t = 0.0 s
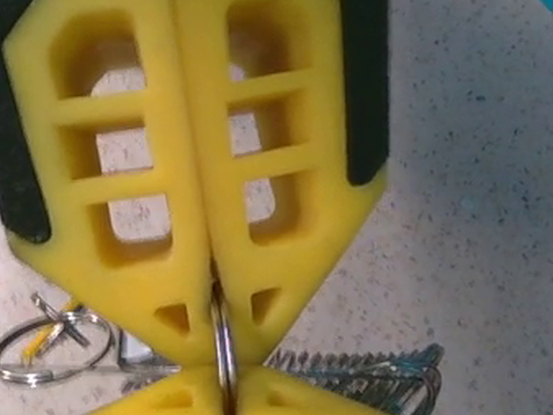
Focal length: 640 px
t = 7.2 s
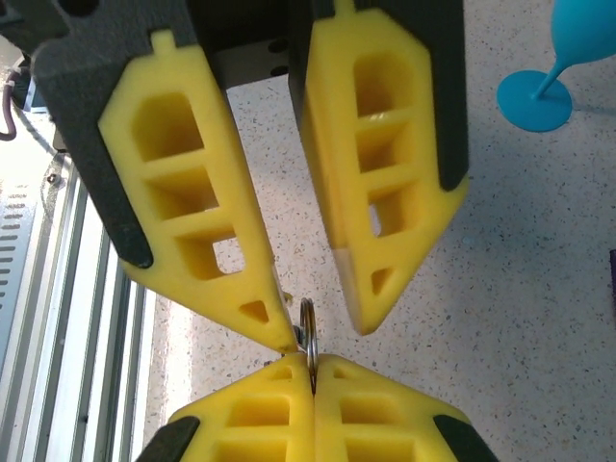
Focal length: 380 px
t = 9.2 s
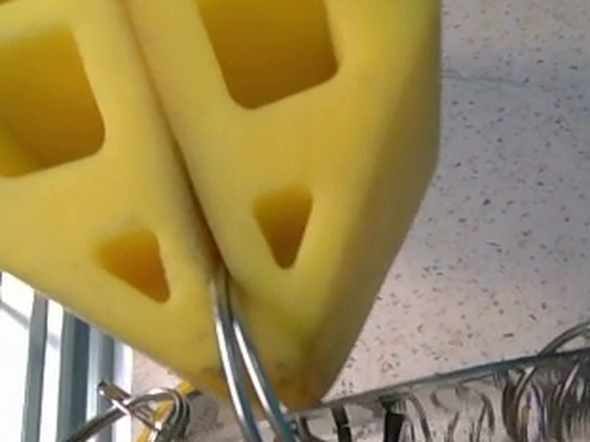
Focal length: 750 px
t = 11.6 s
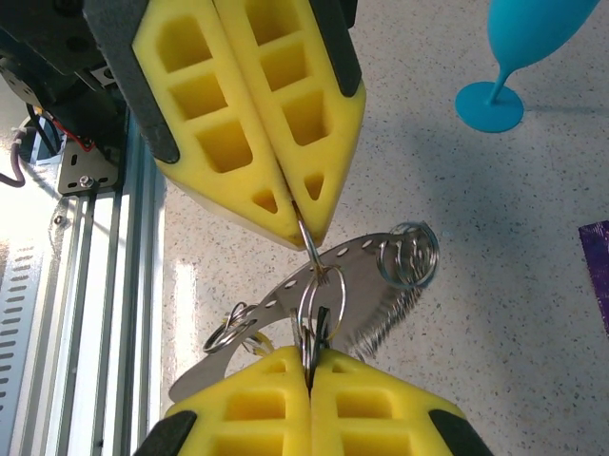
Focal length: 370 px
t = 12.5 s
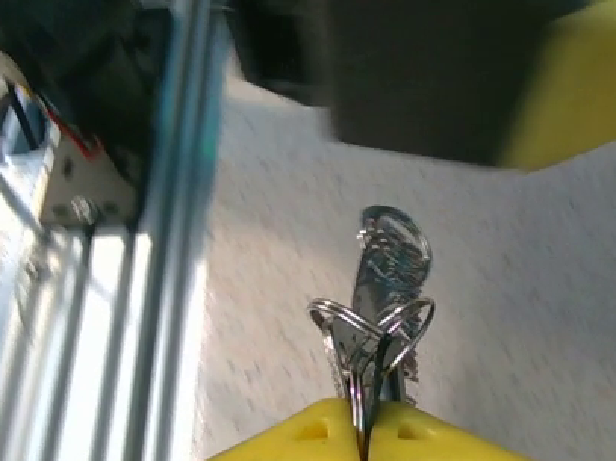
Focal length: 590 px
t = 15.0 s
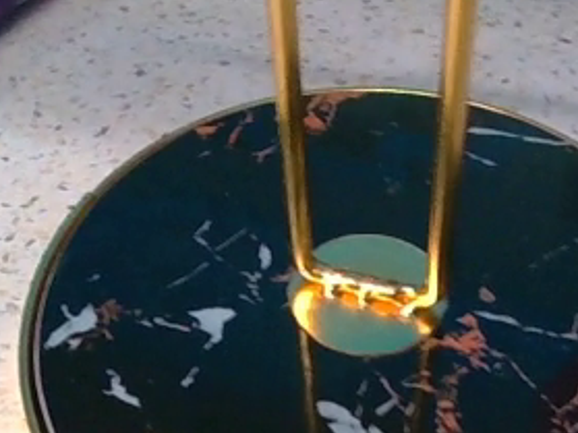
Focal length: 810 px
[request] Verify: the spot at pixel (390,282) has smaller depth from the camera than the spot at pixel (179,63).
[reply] yes
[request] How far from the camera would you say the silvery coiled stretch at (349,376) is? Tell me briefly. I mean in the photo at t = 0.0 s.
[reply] 31.5 centimeters, roughly.
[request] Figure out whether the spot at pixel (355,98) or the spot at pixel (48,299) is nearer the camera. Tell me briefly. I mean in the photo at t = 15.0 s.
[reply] The spot at pixel (48,299) is the nearer one.
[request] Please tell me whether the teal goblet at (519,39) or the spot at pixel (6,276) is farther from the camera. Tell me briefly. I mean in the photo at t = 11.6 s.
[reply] The spot at pixel (6,276), by depth.
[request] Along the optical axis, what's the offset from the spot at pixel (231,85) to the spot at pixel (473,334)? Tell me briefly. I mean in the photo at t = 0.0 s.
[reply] 25.9 centimeters farther.
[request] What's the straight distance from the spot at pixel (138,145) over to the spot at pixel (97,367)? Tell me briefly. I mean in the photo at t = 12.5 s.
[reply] Just about 15.5 centimeters.
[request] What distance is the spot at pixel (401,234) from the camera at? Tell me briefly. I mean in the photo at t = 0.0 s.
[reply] Estimated at 34.6 centimeters.
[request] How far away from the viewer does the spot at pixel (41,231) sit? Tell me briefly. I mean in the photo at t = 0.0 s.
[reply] The camera is 7.9 centimeters from the spot at pixel (41,231).
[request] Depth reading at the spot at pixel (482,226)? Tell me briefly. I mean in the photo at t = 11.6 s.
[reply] I'd say 36.3 centimeters.
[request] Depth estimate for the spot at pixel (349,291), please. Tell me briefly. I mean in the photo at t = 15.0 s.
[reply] Looks like 18.0 centimeters.
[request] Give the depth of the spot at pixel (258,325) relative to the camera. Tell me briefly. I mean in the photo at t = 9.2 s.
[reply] It's 6.1 centimeters away.
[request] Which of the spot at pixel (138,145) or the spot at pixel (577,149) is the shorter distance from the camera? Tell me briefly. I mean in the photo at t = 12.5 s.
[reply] The spot at pixel (577,149).
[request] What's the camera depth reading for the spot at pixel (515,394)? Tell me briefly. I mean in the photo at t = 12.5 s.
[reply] The spot at pixel (515,394) sits about 32.8 centimeters away.
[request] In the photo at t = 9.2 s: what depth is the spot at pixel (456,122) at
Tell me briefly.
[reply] Somewhere near 40.3 centimeters.
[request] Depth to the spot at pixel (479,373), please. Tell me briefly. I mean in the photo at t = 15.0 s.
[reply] Maybe 16.4 centimeters.
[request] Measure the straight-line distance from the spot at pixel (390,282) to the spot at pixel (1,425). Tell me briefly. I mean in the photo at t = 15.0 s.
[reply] Somewhere around 9.6 centimeters.
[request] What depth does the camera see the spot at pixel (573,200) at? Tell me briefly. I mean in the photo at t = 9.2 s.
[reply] About 36.0 centimeters.
